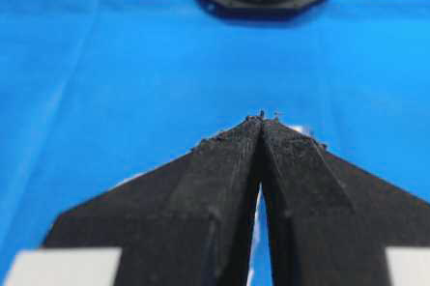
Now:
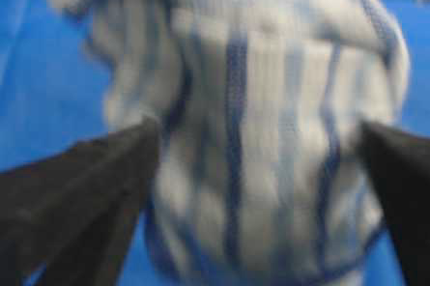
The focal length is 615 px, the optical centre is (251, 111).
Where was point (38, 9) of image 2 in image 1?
[91, 52]
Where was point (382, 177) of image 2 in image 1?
on the gripper
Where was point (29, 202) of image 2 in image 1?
on the gripper
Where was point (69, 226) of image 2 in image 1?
on the gripper
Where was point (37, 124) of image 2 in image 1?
[92, 121]
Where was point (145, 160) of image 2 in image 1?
on the gripper
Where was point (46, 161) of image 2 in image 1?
on the gripper
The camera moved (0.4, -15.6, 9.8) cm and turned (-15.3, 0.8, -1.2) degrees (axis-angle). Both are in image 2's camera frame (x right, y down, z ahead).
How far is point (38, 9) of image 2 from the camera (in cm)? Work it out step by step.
Same point in image 1: (91, 52)
Lens distortion: small
With the camera's turn undone = (91, 52) rotated by (15.3, -0.8, 1.2) degrees = (74, -127)
Shift in y = -127 - 9 = -136 px
Pixels from centre = -127 - 111 = -238 px
Depth = (focal length * move down - pixels from centre * move ahead) / shift = (615 * (-15.6) - (-238) * 9.8) / (-136) = (-9594 - (-2332.4)) / (-136) = -7261.6 / (-136) = 53.4 cm
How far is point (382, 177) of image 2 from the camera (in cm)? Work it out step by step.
Same point in image 1: it moves with the camera, so can't triangulate
Depth: about 15.0 cm
